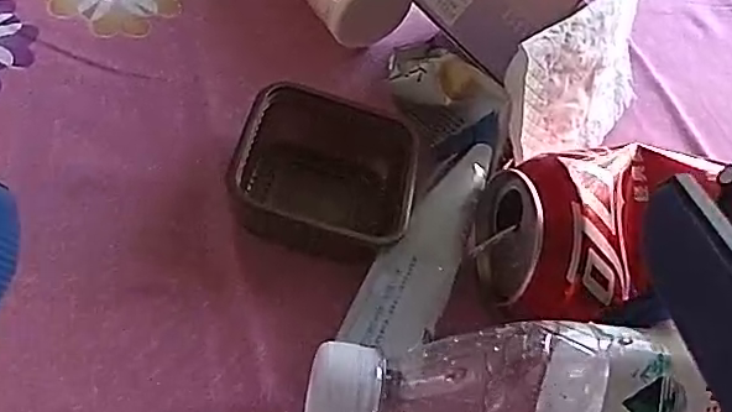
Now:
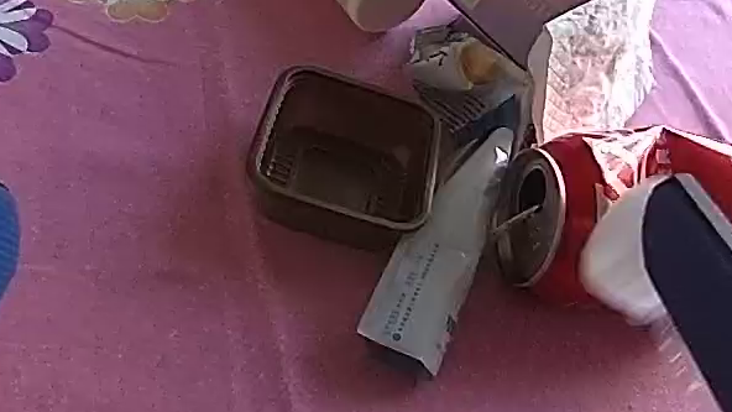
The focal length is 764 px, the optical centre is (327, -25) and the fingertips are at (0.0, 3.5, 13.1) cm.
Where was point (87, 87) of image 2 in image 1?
[70, 101]
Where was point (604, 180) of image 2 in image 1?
[580, 199]
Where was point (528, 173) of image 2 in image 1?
[505, 194]
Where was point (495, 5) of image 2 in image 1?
[473, 21]
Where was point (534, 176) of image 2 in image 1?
[511, 196]
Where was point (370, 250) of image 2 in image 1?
[348, 263]
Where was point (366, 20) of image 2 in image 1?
[347, 36]
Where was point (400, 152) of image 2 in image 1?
[378, 167]
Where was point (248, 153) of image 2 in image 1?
[228, 167]
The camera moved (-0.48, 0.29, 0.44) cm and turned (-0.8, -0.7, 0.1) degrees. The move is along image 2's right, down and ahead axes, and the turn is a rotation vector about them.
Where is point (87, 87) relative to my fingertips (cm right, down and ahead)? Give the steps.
In image 1: (70, 101)
Lens distortion: small
Corrected for the turn = (70, 101) rotated by (0.8, 0.7, -0.1) degrees = (81, 90)
Parallax in x = 81 - 87 = -6 px, too small to triangulate
Depth ≈ 30.6 cm
Right of the camera ≈ -10.1 cm
Down from the camera ≈ 4.7 cm
From the fingertips = (right, down, depth) - fingertips = (-10.1, 4.7, 30.6) - (0.0, 3.5, 13.1) = (-10.1, 1.2, 17.5) cm
Is that point where the fingertips would close? no
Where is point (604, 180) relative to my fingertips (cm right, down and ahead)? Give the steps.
In image 1: (580, 199)
Lens distortion: too large to triangulate
Depth ≈ 25.1 cm
Right of the camera ≈ 9.8 cm
Down from the camera ≈ 7.3 cm
From the fingertips = (right, down, depth) - fingertips = (9.8, 7.3, 25.1) - (0.0, 3.5, 13.1) = (9.8, 3.8, 12.0) cm
Is that point where the fingertips would close? no
